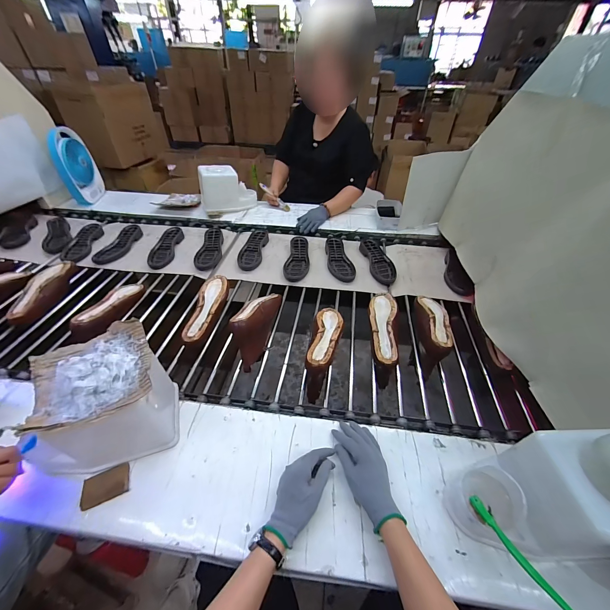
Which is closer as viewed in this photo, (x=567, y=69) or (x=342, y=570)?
(x=342, y=570)

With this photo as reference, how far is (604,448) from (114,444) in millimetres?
785

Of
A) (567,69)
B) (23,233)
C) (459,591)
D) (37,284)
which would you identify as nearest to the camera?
(459,591)

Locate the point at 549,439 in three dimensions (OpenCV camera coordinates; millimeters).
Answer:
(357, 196, 394)

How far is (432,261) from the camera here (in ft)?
3.451

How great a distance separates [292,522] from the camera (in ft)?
1.328

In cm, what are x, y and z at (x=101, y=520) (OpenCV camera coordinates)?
(-33.8, 35.8, 44.9)

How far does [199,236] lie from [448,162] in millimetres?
1059

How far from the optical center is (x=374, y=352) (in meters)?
0.697

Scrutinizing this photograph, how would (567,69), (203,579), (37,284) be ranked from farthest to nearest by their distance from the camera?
1. (37,284)
2. (567,69)
3. (203,579)

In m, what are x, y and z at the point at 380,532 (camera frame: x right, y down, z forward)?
(0.118, 0.352, 0.418)

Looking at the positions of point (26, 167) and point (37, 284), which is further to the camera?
point (26, 167)

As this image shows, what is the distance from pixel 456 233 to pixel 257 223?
82.1 cm

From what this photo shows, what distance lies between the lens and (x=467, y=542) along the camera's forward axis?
429mm

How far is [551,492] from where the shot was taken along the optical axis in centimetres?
38.7

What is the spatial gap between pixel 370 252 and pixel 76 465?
1.013 metres

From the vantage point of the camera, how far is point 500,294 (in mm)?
734

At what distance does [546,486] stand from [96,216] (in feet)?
5.872

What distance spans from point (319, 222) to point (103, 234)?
3.062 ft

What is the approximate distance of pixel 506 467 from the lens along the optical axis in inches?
17.87

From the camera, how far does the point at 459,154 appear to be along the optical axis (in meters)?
1.031

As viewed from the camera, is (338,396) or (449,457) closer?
(449,457)

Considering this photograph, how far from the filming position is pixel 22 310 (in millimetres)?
781
